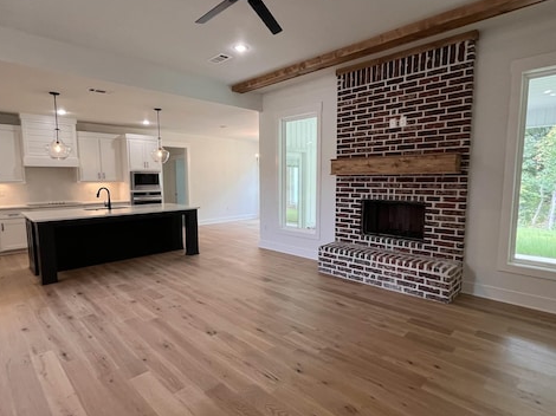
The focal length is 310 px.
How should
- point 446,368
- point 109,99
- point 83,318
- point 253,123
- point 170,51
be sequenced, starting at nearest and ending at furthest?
point 446,368 < point 83,318 < point 170,51 < point 109,99 < point 253,123

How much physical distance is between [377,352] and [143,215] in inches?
154

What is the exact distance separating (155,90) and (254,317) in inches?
134

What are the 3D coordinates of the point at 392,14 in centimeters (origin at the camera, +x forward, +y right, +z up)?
(302, 111, 188)

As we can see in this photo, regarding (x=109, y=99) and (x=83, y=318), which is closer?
(x=83, y=318)

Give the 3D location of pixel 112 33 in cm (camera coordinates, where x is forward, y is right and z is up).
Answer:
(333, -179, 189)

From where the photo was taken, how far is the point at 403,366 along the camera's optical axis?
7.28 ft

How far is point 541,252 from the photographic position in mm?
3241

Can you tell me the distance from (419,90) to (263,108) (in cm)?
289

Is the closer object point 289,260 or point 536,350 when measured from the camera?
point 536,350

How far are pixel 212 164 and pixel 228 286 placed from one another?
593 centimetres

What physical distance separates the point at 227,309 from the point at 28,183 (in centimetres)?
556

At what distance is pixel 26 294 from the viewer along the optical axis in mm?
3580

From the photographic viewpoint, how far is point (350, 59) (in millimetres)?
3951

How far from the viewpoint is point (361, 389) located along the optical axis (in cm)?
199

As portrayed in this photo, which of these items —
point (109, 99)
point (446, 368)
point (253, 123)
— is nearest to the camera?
point (446, 368)

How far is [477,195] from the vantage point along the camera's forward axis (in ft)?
11.5

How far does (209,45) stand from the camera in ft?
11.9

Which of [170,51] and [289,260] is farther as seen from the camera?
[289,260]

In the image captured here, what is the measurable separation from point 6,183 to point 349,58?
6.54 meters

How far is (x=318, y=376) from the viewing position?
2.12 meters

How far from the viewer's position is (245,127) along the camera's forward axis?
7561 millimetres

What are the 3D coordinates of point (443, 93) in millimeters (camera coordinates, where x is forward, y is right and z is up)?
(3584, 1902, 1316)
